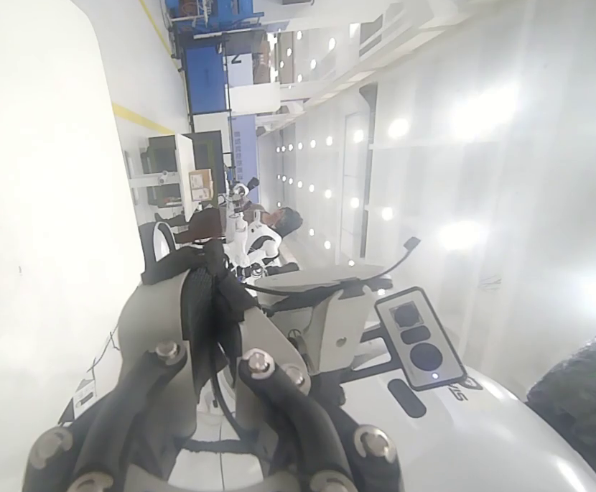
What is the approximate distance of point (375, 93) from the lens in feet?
19.697

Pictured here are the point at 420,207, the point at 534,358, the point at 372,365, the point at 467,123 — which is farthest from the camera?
the point at 420,207

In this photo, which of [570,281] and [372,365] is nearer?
[372,365]

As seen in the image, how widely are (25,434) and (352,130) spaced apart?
6687mm

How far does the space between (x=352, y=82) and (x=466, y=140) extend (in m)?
2.584

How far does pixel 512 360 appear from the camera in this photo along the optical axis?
4200 millimetres

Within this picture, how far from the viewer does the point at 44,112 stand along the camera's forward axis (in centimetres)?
42.4

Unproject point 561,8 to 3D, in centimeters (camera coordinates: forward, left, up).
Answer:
(385.0, -225.1, 209.6)

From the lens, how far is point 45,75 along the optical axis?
442 mm

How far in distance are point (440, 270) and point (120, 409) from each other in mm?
5233

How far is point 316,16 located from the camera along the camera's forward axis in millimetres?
5016

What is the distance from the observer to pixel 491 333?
14.390 ft

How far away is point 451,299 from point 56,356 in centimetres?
501.9

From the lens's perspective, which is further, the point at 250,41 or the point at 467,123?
the point at 250,41

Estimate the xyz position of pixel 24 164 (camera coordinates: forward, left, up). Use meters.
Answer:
(0.361, 0.358, 0.110)

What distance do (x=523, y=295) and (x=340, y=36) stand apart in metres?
4.901

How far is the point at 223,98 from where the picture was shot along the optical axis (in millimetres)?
5881

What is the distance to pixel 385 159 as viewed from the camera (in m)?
5.861

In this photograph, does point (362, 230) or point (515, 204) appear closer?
point (515, 204)

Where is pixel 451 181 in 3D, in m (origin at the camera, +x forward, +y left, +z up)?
(4.803, -1.824, 0.761)

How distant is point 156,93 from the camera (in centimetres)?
394.0

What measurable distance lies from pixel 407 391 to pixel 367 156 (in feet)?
20.092

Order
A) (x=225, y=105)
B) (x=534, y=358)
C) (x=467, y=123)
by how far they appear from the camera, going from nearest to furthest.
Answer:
(x=534, y=358) < (x=467, y=123) < (x=225, y=105)
